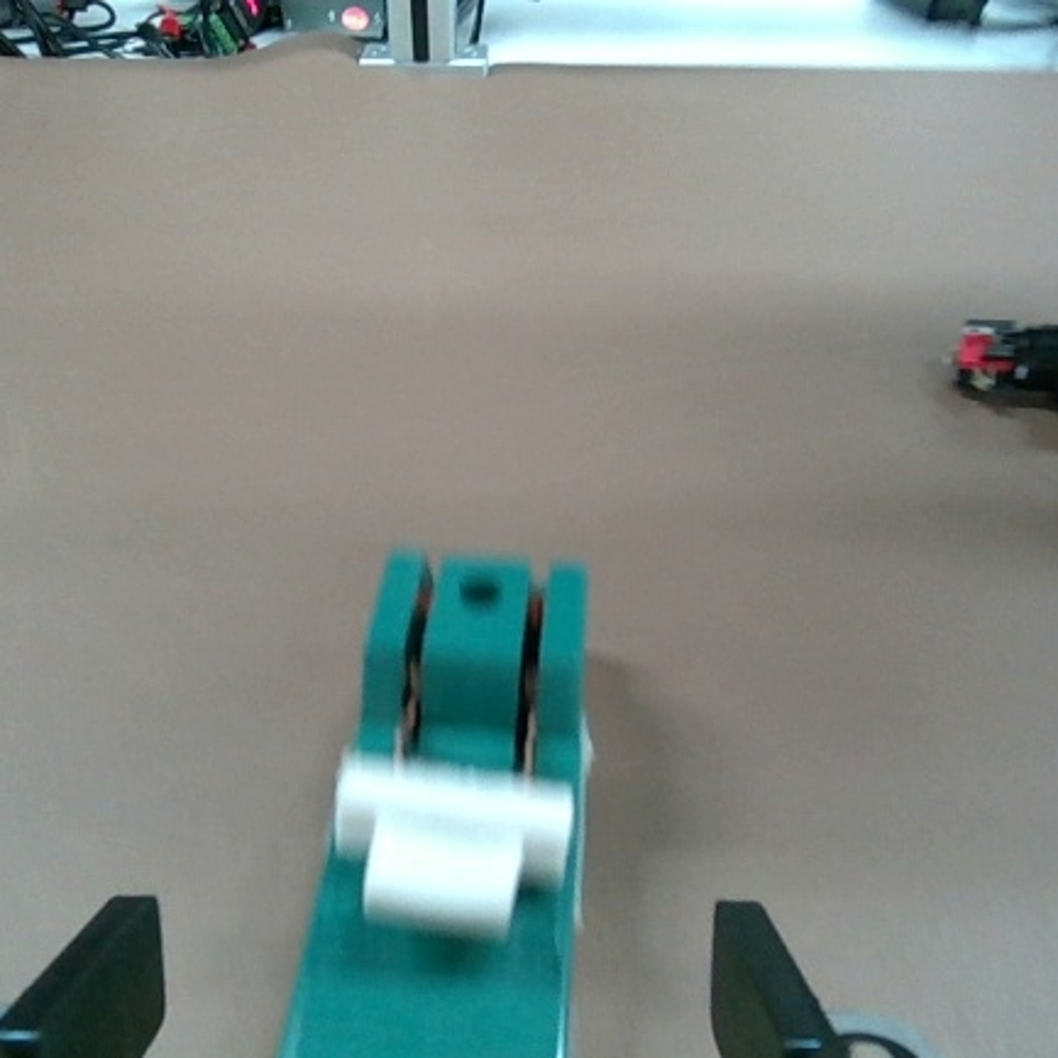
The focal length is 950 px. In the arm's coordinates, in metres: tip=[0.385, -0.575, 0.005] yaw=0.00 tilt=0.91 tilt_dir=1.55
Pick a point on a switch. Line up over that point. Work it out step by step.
Switch: pixel (443, 1012)
Where the gripper would land: (436, 955)
Error right in the image: about 0.002 m
Error up in the image: about -0.016 m
Image right, in the arm's axes = (cos(yaw), sin(yaw)) = (cos(0.00), sin(0.00)) = (1.000, 0.000)
Image up, in the arm's axes = (-sin(yaw), cos(yaw)) = (0.000, 1.000)
Move = error right * image right + error up * image up = 0.002 * (1.000, 0.000) + (-0.016) * (0.000, 1.000) = (0.002, -0.016) m
Target = tip + move = (0.385, -0.575) + (0.002, -0.016) = (0.387, -0.591) m
Length of the move = sqrt(0.002^2 + (-0.016)^2) = 0.016 m
Lined up before moving (within 0.02 m)? 0.016 < 0.02, so yes
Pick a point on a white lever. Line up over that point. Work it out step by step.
White lever: pixel (453, 839)
Where the gripper would land: (436, 955)
Error right in the image: about 0.003 m
Error up in the image: about 0.006 m
Image right, in the arm's axes = (cos(yaw), sin(yaw)) = (cos(0.00), sin(0.00)) = (1.000, 0.000)
Image up, in the arm's axes = (-sin(yaw), cos(yaw)) = (0.000, 1.000)
Move = error right * image right + error up * image up = 0.003 * (1.000, 0.000) + 0.006 * (0.000, 1.000) = (0.003, 0.006) m
Target = tip + move = (0.385, -0.575) + (0.003, 0.006) = (0.388, -0.569) m
Length of the move = sqrt(0.003^2 + 0.006^2) = 0.007 m
Lined up before moving (within 0.02 m)? 0.007 < 0.02, so yes
